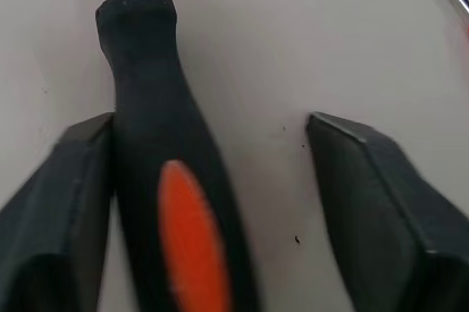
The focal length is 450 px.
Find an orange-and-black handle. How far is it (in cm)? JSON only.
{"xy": [195, 286], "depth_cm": 7.1}
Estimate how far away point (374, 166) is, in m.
0.075
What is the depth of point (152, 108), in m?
0.089
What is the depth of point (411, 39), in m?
0.106
